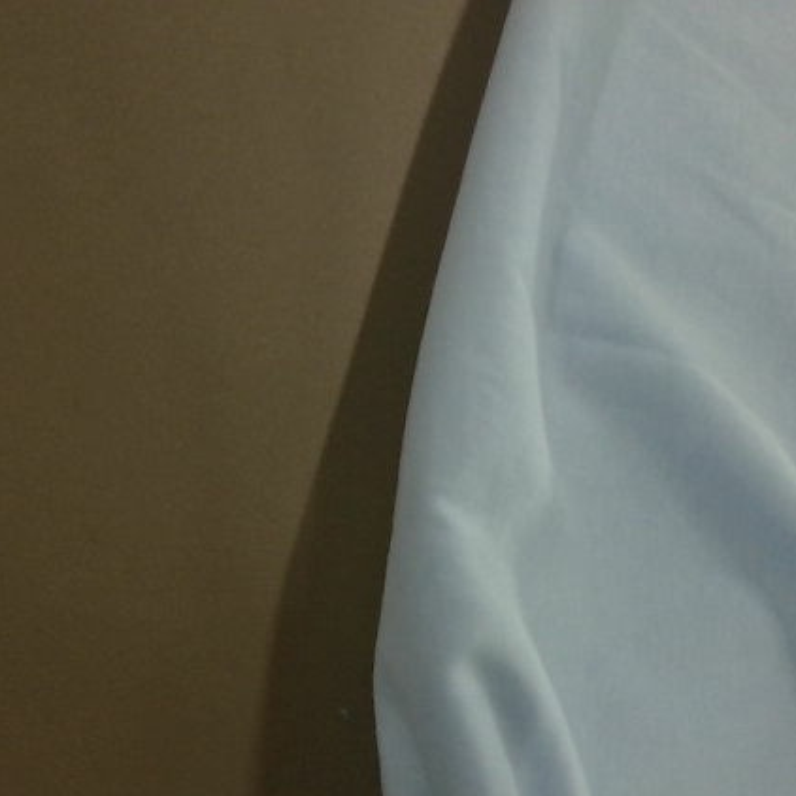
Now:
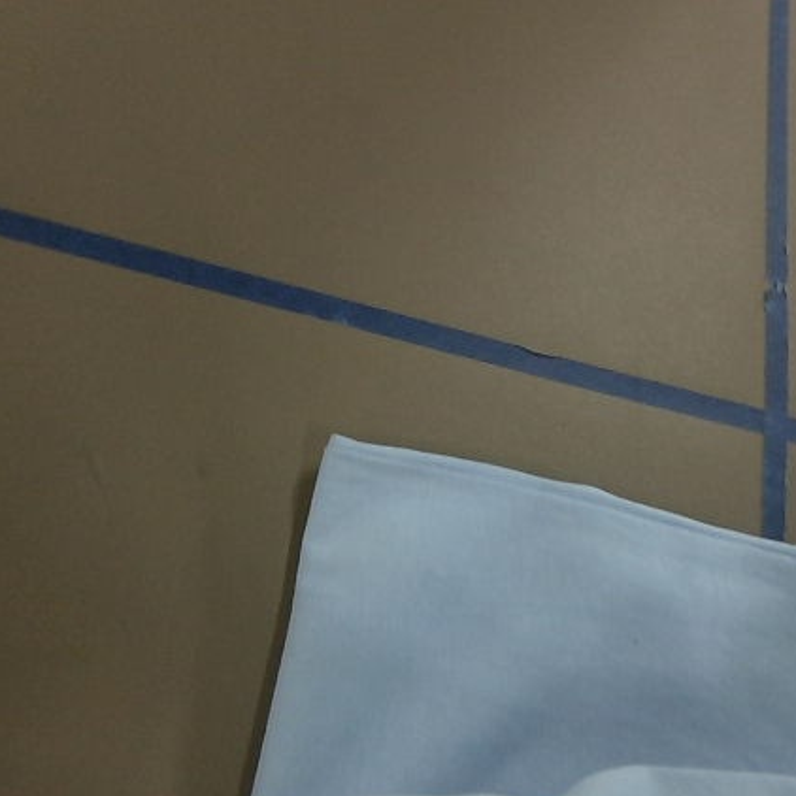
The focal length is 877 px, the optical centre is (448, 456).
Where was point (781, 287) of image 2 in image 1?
out of view
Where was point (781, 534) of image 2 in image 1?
out of view
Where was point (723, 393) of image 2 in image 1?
out of view
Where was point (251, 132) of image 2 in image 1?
out of view
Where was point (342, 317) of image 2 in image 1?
out of view
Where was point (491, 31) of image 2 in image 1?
out of view
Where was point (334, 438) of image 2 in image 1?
out of view
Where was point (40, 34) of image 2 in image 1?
out of view
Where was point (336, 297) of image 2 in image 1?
out of view
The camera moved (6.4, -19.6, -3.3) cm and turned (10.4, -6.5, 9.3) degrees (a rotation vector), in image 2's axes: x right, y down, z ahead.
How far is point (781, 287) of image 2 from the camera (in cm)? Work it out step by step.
In image 1: out of view, so can't triangulate
Depth ≈ 35.4 cm
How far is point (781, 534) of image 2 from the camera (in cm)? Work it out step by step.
In image 1: out of view, so can't triangulate
Depth ≈ 31.8 cm
